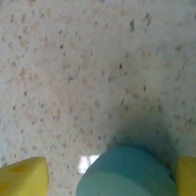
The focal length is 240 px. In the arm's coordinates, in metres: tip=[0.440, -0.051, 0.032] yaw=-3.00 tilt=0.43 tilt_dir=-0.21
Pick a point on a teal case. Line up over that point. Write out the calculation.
Teal case: at (128, 190)
Spot straight below the gripper: (112, 167)
Gap right in the picture ≈ 0.008 m
Gap up in the picture ≈ -0.005 m
Picture right, in the arm's axes = (cos(yaw), sin(yaw)) = (cos(-3.00), sin(-3.00)) = (-0.990, -0.141)
Picture up, in the arm's axes = (-sin(yaw), cos(yaw)) = (0.141, -0.990)
Move = gap right × picture right + gap up × picture up = 0.008 × (-0.990, -0.141) + (-0.005) × (0.141, -0.990) = (-0.009, 0.004) m
Goal = tip + move = (0.440, -0.051) + (-0.009, 0.004) = (0.431, -0.047) m
Length of the move = √((-0.009)² + 0.004²) = 0.010 m
Lined up before the move (within 0.02 m)? 0.010 < 0.02, so yes
